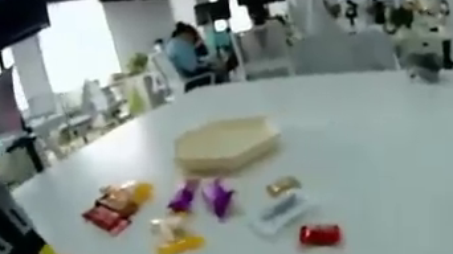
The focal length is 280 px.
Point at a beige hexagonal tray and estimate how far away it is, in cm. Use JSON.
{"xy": [219, 146], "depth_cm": 55.7}
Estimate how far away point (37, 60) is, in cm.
402.8
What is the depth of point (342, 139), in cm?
46.9
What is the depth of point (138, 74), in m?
4.128
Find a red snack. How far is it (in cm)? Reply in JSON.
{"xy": [313, 234], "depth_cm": 25.8}
